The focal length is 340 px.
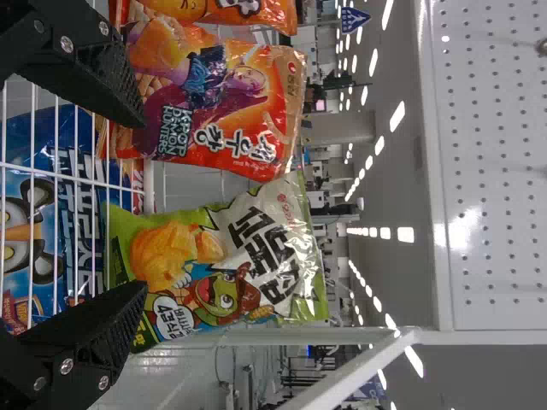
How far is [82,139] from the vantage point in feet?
1.196

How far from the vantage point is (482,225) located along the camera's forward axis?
0.369 metres

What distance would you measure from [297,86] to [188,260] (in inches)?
9.15

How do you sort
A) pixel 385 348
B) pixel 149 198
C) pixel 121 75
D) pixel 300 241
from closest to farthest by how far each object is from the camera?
pixel 121 75, pixel 385 348, pixel 300 241, pixel 149 198

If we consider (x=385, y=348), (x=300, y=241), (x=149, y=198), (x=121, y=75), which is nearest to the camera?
(x=121, y=75)

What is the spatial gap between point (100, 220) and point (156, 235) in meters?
0.090

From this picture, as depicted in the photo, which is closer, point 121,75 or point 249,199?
point 121,75

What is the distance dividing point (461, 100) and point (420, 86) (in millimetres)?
48

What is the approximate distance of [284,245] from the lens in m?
0.353

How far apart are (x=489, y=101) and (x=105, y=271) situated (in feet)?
1.543

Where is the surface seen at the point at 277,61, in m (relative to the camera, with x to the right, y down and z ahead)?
(0.000, -0.162, 0.383)

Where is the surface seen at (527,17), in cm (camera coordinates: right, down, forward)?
(28.4, -21.1, 38.0)

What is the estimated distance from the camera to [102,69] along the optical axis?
120mm

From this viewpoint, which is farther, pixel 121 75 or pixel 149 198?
pixel 149 198

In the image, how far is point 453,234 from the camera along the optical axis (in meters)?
0.372

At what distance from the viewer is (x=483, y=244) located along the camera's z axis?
0.368m

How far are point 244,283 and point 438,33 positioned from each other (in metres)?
0.359

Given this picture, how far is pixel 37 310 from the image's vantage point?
355 millimetres

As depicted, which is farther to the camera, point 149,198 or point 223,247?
point 149,198

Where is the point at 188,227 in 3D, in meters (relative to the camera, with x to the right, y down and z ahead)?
(-0.093, 0.026, 0.353)

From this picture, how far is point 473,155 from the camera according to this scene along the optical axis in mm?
375

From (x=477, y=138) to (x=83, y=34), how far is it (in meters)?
0.393

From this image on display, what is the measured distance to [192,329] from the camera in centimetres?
32.8
